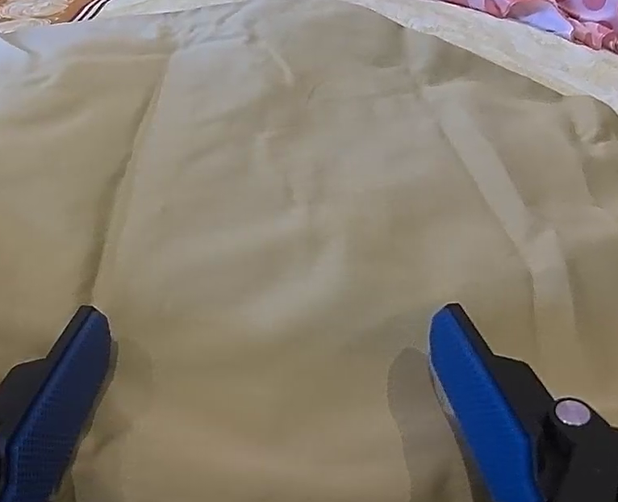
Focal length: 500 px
Q1. camera to pixel x=332, y=15 distance pls
(in cm) Return JSON.
A1. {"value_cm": 25}

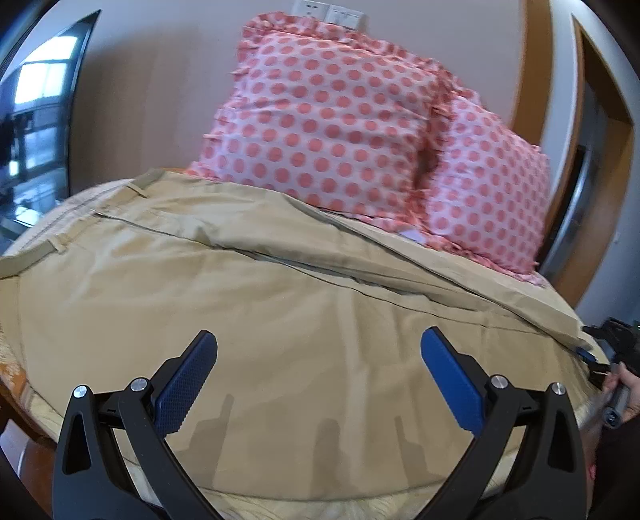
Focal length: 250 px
Q2. camera to pixel x=461, y=383 distance pls
(in cm) Return JSON.
A2. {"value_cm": 7}

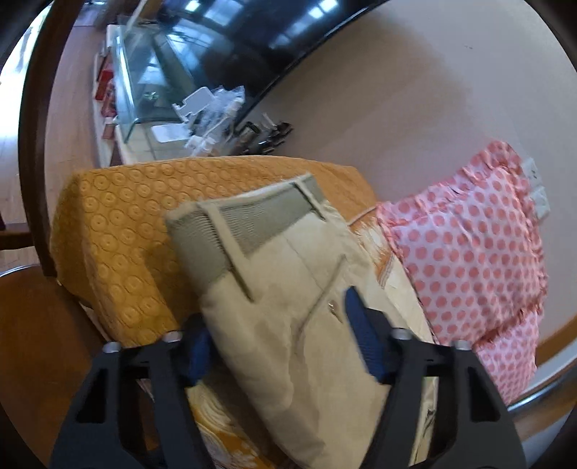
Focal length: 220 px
Q3. camera to the orange bedspread at x=119, y=235 distance pls
(in cm) Return JSON.
A3. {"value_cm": 9}

